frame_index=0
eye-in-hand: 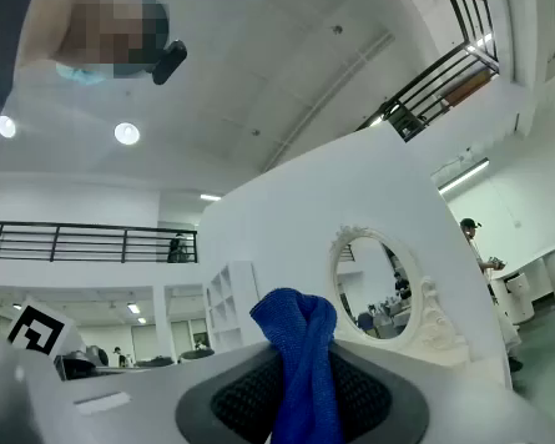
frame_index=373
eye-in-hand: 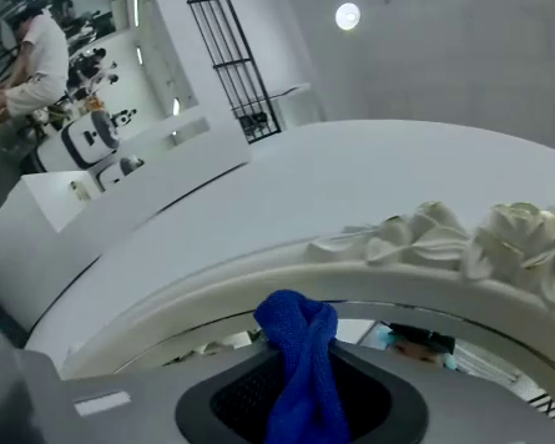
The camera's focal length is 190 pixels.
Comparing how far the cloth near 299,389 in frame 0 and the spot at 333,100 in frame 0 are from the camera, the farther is the spot at 333,100 in frame 0.
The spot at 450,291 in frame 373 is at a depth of 7.6 centimetres.
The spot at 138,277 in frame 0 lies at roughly 309.2 centimetres from the camera.
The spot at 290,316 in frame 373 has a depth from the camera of 9.5 centimetres.
